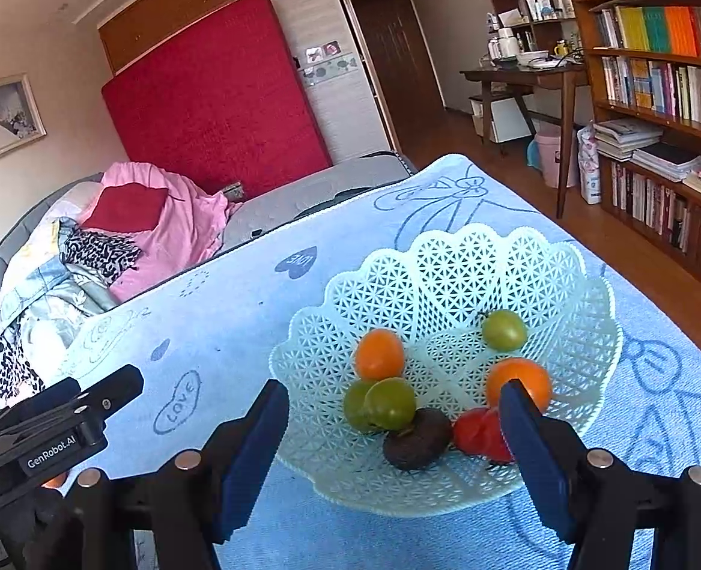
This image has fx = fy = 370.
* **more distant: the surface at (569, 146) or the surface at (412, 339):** The surface at (569, 146).
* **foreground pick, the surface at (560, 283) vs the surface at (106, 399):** The surface at (106, 399).
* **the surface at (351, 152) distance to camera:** 3.27 m.
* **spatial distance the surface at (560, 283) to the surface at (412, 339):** 0.12 m.
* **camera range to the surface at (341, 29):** 2.77 m.
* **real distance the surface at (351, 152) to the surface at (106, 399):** 3.37 m.
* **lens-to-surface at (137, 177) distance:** 1.91 m.
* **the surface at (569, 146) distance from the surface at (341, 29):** 2.42 m.
